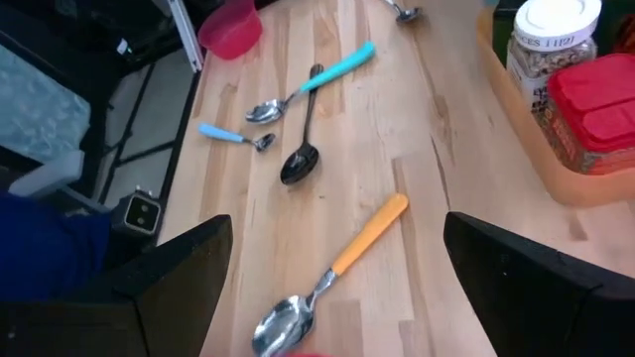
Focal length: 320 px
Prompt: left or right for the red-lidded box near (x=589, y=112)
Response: right

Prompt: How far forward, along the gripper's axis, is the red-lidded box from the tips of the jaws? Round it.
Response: around 10 cm

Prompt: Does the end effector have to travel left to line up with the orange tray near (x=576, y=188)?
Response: no

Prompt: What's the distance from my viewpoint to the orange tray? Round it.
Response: around 22 cm

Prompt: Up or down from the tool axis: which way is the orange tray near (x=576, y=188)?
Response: down

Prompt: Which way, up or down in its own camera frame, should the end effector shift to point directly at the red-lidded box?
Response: up

